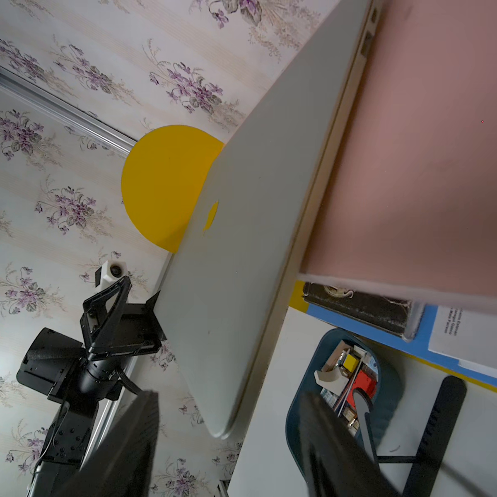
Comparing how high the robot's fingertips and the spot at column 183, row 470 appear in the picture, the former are higher.
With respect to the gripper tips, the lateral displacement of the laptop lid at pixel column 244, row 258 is 1.0 centimetres right.
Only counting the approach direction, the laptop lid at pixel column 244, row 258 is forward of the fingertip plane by 6.6 centimetres.
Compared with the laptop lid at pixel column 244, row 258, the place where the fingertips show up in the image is lower.
